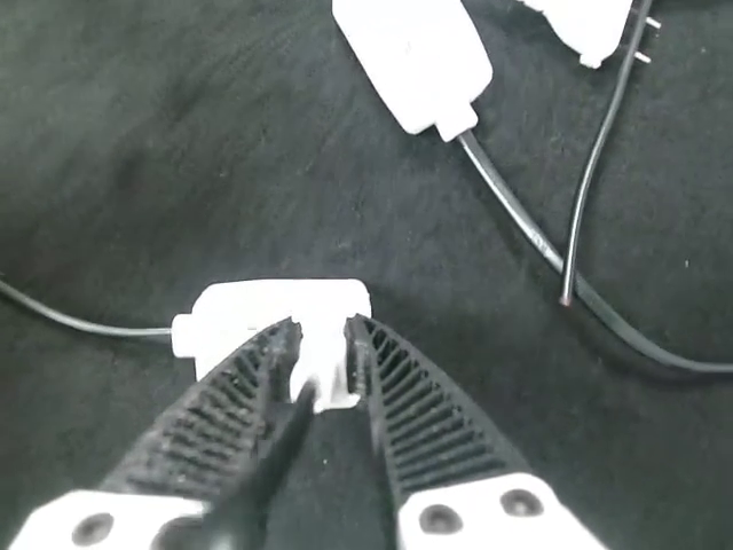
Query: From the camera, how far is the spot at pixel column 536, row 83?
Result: about 16.6 centimeters
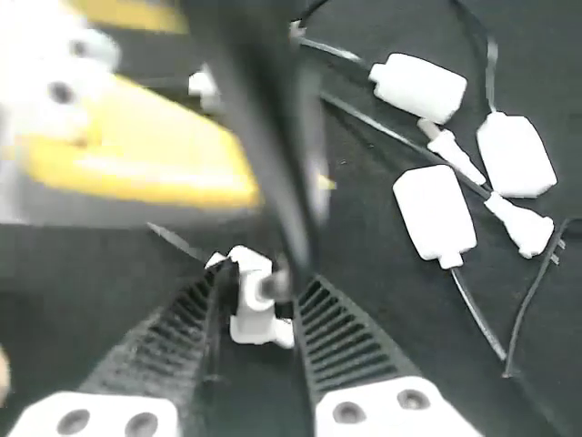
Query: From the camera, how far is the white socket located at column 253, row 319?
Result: about 12.6 centimeters
